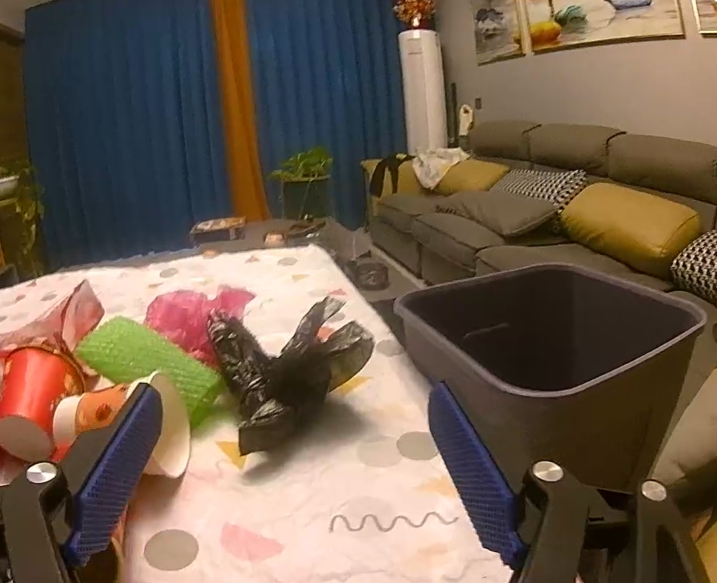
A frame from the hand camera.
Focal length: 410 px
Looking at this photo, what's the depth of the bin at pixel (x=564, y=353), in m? About 0.409 m
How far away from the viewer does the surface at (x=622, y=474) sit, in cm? About 26.1 cm
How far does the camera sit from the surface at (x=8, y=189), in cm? About 165.5 cm
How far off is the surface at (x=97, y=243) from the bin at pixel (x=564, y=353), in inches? About 135.0 in
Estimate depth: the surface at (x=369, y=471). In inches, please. About 9.8 in
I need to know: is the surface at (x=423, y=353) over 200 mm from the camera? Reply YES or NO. YES
